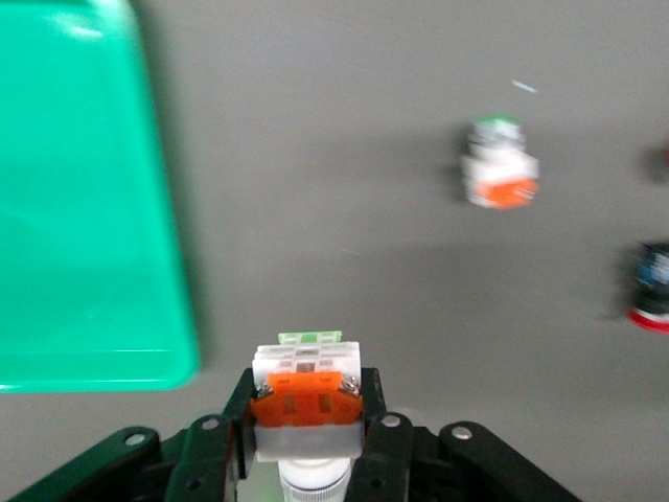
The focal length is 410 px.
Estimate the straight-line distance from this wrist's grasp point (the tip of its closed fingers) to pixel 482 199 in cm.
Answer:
20.6

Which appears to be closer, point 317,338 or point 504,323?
point 317,338

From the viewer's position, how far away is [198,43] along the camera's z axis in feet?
0.891

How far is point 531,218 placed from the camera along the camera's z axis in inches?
13.15

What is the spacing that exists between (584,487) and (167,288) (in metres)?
0.539

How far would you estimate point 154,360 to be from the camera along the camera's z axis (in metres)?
0.375

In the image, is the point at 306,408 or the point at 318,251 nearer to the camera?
the point at 306,408

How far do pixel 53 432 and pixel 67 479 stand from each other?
440mm

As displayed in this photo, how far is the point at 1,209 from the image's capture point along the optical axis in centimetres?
31.9

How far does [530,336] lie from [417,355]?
0.110 m

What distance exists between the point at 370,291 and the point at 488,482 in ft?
0.893

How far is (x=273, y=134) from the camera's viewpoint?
0.300 meters

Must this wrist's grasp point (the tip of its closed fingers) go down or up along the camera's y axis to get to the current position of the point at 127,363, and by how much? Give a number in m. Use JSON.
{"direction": "down", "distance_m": 0.038}

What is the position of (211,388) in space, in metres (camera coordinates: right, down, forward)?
(-0.128, 0.135, 0.410)

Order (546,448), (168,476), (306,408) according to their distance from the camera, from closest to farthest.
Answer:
(168,476) < (306,408) < (546,448)

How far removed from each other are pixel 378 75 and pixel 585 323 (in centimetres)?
29.9

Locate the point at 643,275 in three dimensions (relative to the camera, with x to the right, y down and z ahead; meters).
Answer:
(0.258, 0.017, 0.339)

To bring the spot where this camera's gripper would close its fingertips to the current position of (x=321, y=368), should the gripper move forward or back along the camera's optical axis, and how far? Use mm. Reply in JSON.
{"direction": "back", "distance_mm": 29}

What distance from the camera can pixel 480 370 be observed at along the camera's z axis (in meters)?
0.407

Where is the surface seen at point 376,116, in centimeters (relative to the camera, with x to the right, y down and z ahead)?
(2.9, -10.2, 29.6)

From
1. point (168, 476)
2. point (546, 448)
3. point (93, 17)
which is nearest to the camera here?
point (168, 476)

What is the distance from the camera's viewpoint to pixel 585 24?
0.892 ft

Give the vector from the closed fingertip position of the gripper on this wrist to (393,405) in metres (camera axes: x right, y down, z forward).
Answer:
(0.069, 0.096, 0.262)

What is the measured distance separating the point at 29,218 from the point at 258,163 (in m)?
0.192

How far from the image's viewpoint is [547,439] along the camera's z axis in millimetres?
455

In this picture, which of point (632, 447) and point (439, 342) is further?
point (632, 447)

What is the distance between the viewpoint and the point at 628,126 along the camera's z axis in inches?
11.89
